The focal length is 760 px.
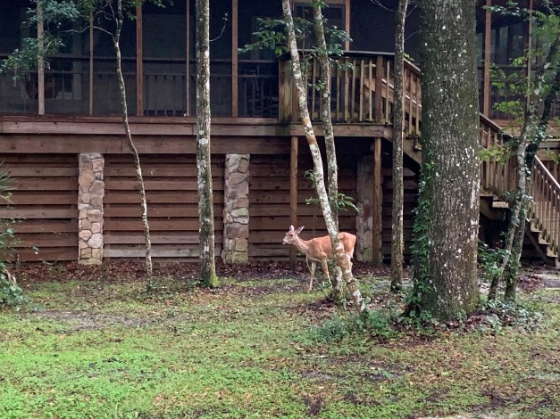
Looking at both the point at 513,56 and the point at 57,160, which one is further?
the point at 513,56

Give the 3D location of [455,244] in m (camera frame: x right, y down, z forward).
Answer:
(1.64, 0.33, 7.06)

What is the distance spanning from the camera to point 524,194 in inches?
310

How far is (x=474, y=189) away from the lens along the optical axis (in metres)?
7.12

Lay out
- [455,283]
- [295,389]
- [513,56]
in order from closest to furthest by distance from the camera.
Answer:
[295,389], [455,283], [513,56]

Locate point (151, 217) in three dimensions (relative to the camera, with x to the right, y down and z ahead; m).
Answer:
(-2.33, 0.14, 13.85)

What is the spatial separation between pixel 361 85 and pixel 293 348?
6.30 meters

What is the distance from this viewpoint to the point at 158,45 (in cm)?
1505

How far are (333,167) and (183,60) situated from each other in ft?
17.2

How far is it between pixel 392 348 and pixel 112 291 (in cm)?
534

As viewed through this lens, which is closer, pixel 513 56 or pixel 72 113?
pixel 72 113

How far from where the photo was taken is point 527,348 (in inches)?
269

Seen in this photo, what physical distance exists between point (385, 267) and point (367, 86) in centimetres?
321

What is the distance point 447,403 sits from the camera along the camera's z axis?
535cm

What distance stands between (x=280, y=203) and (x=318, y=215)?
2.56 feet

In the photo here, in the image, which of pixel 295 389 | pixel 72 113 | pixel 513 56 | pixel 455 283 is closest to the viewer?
pixel 295 389

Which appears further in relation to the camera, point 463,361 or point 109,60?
point 109,60

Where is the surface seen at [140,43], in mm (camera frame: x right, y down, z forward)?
(-2412, -2886, 13141)

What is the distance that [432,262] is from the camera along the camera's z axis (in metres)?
7.09

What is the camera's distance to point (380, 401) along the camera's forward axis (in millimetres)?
5419

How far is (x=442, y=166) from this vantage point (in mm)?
7062

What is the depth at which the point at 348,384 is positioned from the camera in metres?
5.85

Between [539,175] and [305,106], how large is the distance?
577 cm
